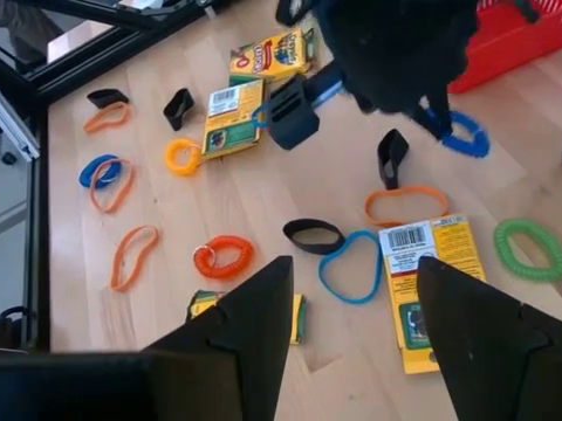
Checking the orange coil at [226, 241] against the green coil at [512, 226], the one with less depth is the green coil.
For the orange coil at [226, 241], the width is five centimetres.
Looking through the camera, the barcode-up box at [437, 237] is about thirty centimetres away.
